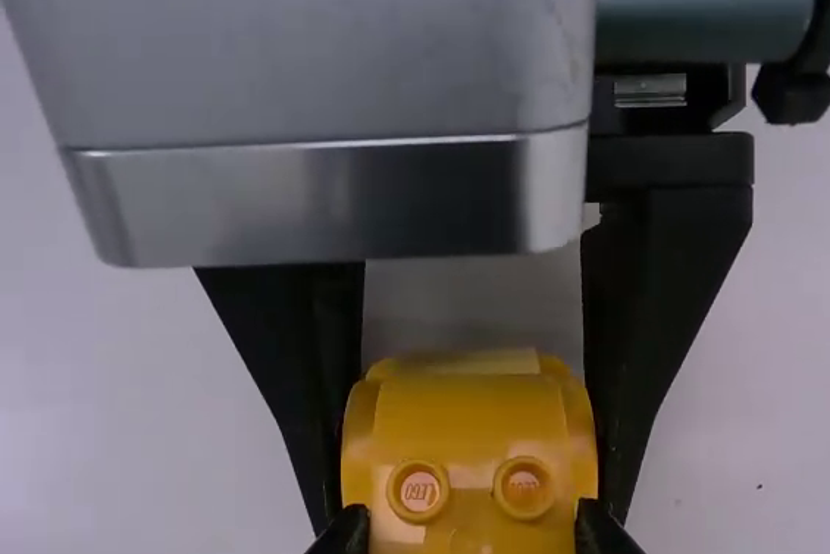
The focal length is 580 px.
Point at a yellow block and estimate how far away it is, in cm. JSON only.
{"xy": [472, 456], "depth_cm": 9.1}
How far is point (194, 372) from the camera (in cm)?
16.2
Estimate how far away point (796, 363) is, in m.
0.17
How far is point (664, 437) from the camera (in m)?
0.16
